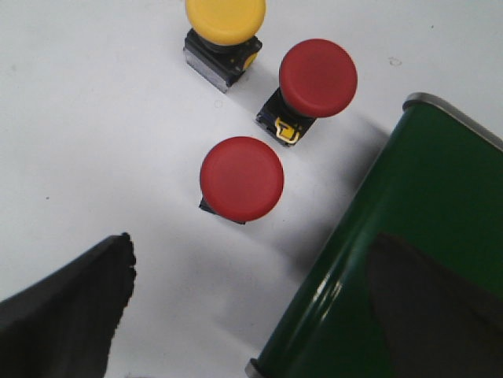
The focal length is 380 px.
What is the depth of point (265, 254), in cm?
24.2
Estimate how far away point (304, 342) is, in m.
0.171
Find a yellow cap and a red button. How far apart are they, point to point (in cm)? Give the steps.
Yellow cap: pixel (225, 23), depth ~ 18.0 cm
Red button: pixel (318, 78), depth ~ 18.2 cm
Offset in the image plane ~ 5.0 cm
Depth offset = 18.2 - 18.0 = 0.2 cm
Total distance = sqrt(offset in the image plane**2 + depth offset**2) = sqrt(5.0**2 + 0.2**2) = 5.0 cm
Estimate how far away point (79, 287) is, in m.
0.083
